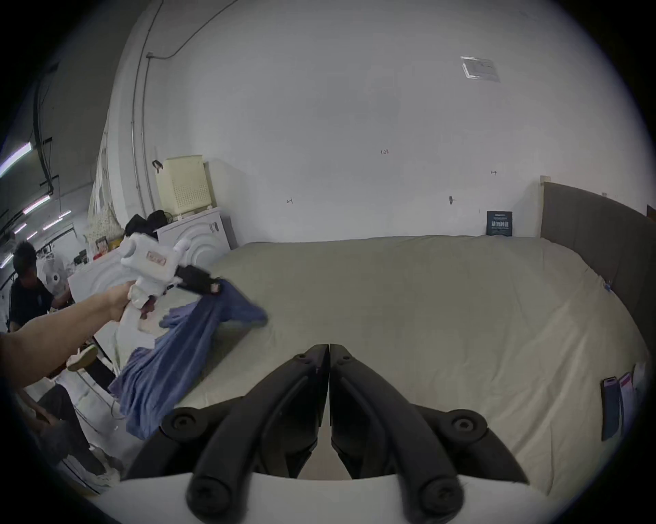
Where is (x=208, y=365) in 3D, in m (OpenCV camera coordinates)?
(-0.279, 0.241, 0.355)

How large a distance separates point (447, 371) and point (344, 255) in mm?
651

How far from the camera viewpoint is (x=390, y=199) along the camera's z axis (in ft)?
3.276

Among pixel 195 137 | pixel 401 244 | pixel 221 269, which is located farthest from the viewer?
pixel 195 137

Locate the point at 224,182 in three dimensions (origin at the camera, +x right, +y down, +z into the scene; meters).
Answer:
(-0.855, -0.661, 1.365)

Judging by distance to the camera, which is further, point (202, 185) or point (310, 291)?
point (202, 185)

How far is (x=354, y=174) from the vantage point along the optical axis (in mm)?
1011

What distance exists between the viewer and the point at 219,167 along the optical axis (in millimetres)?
1321

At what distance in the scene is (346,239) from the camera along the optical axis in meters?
1.123

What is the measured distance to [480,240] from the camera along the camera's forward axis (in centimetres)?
75.7

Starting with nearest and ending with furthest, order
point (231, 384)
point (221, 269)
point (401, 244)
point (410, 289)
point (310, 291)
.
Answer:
point (231, 384) < point (410, 289) < point (310, 291) < point (401, 244) < point (221, 269)

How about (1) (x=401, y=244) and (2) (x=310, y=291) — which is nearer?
(2) (x=310, y=291)

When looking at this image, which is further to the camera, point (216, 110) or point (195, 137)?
point (195, 137)

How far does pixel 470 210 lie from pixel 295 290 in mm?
984

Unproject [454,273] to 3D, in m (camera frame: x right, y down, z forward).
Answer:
(0.413, 0.037, 0.546)

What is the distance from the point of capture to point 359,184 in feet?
3.364

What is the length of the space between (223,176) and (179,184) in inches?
14.71

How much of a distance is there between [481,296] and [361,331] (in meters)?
0.342

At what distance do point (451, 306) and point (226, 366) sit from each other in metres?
0.553

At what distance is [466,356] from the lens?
278 mm

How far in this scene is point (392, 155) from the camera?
0.893 meters

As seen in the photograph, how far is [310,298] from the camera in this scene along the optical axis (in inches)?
22.72

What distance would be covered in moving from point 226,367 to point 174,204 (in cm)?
133.4
